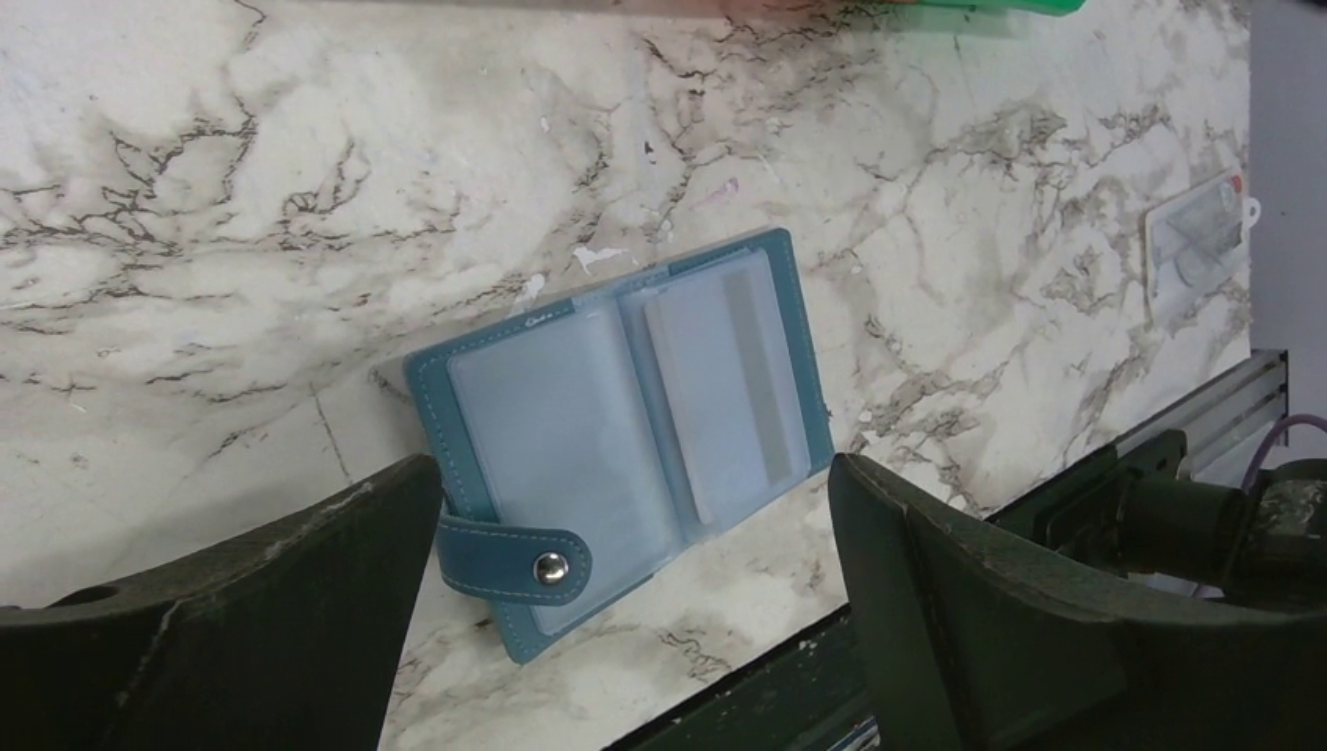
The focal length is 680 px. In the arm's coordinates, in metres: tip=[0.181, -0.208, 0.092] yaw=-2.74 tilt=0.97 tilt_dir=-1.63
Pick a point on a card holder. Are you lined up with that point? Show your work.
Card holder: pixel (623, 418)
Going straight down, the gripper lands at: (520, 438)
Offset right in the picture ≈ 0.037 m
Offset up in the picture ≈ 0.004 m
Picture right, in the arm's axes = (cos(yaw), sin(yaw)) = (cos(-2.74), sin(-2.74)) = (-0.920, -0.391)
Picture up, in the arm's axes = (-sin(yaw), cos(yaw)) = (0.391, -0.920)
Move = offset right × picture right + offset up × picture up = 0.037 × (-0.920, -0.391) + 0.004 × (0.391, -0.920) = (-0.032, -0.018) m
Goal = tip + move = (0.181, -0.208) + (-0.032, -0.018) = (0.149, -0.226) m
Length of the move = √((-0.032)² + (-0.018)²) = 0.037 m
Lined up (within 0.02 m)? 0.037 ≥ 0.02, so no
